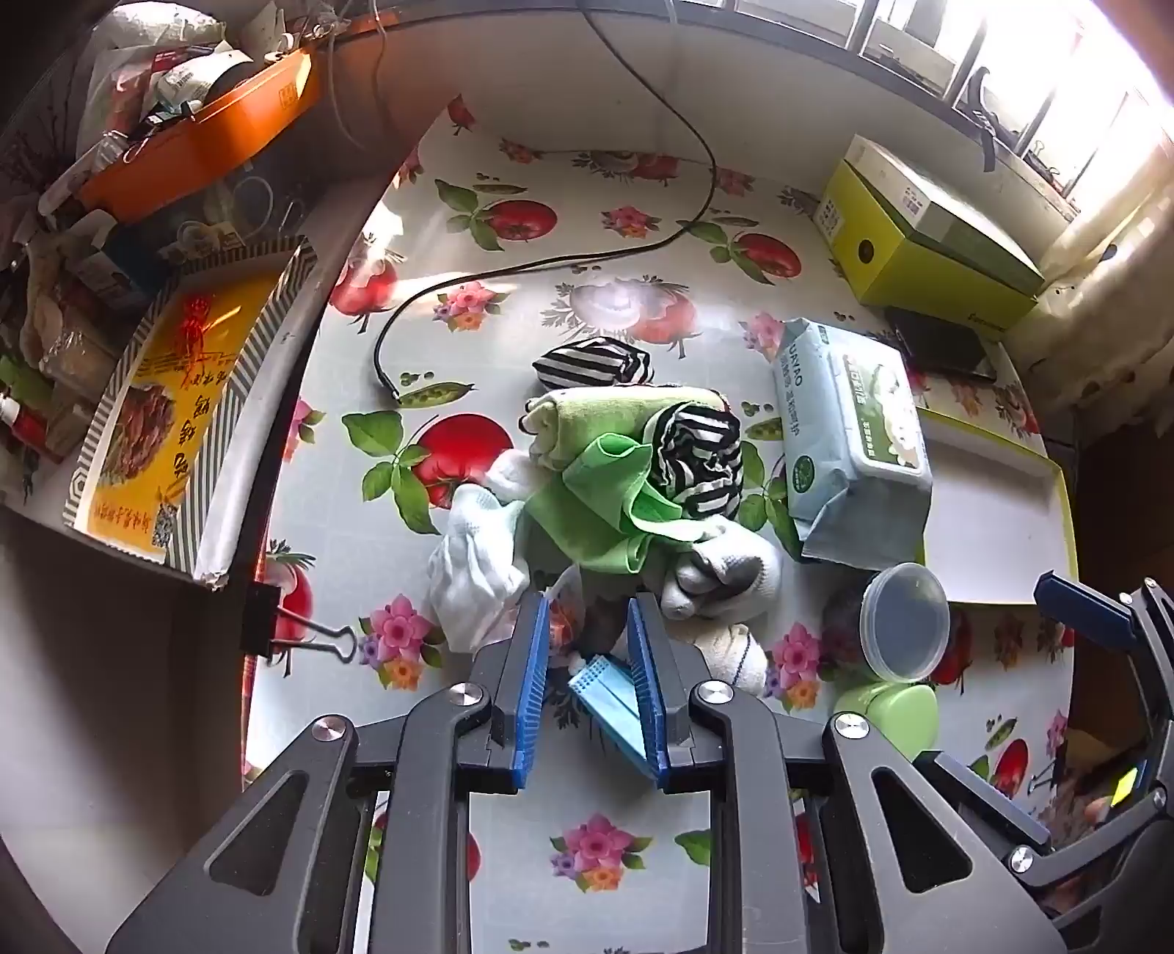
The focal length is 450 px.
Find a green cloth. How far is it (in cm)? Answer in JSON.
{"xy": [601, 508], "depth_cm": 22.5}
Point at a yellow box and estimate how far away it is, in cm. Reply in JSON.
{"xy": [886, 266], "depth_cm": 31.5}
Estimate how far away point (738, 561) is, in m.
0.20
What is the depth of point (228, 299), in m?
0.33
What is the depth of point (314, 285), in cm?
34.6
